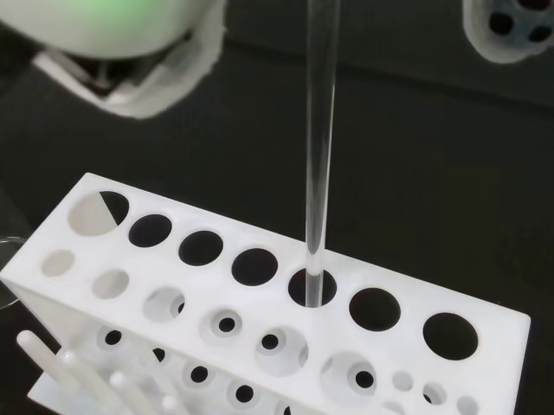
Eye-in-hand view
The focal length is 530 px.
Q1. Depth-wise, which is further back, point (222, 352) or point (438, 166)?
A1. point (438, 166)

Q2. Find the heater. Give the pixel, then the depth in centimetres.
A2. I don't see any heater in this image.

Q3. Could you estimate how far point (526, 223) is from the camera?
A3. 35.7 centimeters

